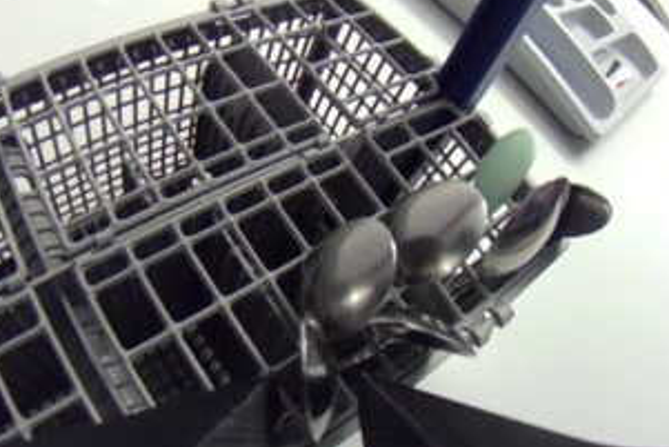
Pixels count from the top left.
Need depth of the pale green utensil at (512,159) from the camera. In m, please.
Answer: Depth: 0.148 metres.
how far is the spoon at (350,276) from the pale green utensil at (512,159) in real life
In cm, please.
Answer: About 7.1 centimetres, straight-line.
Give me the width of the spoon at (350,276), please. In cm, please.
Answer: I'd put it at 2.1 centimetres.
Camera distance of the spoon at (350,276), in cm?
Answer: Roughly 11.6 centimetres from the viewpoint.
